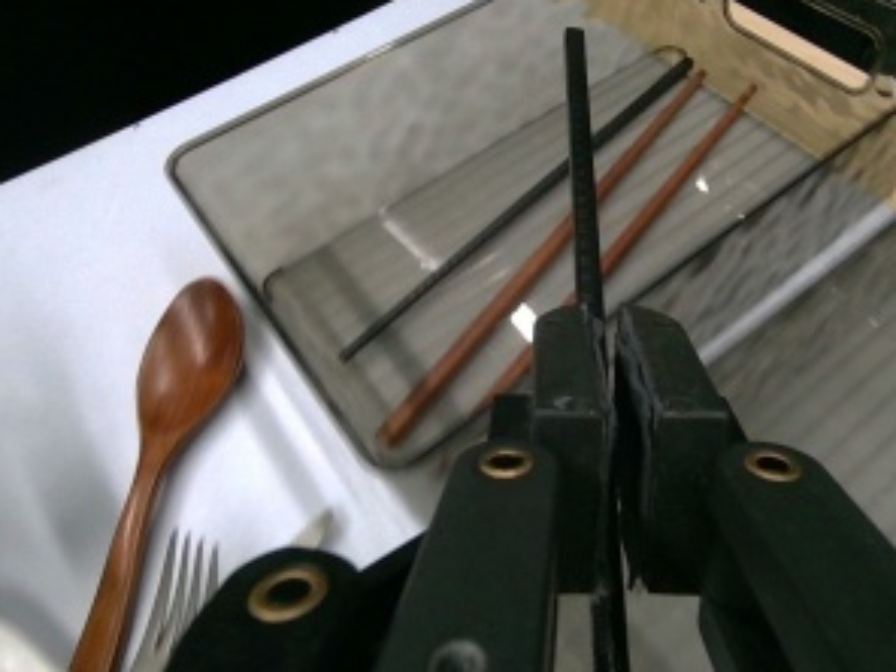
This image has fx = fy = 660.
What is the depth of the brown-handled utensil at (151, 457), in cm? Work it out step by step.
Actual span ≈ 12.1 cm
Edge pixels: (91, 605), (222, 286)
Span in the image = sqrt((222 - 91)^2 + (605 - 286)^2) = 345 px
Distance from the camera = focal length * actual span / span in the image = 660 * 12.1 / 345 = 23.1 cm
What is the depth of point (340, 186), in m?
0.29
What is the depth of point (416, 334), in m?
0.27
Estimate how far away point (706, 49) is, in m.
0.34
